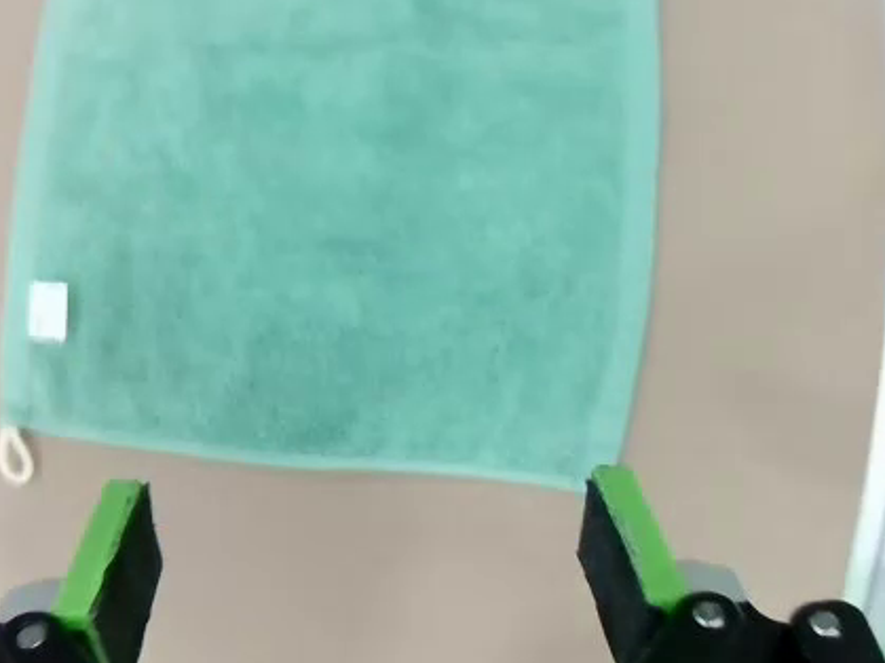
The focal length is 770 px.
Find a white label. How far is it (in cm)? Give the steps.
Pixel: (45, 294)
Opposite edges: (47, 281), (47, 341)
Size in the image = 341 - 281 = 60 px
True size ~ 3.3 cm
Depth = focal length * true size / size in the image = 770 * 3.3 / 60 = 42.4 cm
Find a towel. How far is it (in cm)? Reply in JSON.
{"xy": [336, 182], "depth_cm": 38.6}
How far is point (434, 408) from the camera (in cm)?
37.5
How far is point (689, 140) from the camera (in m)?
0.364
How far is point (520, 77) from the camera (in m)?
0.377
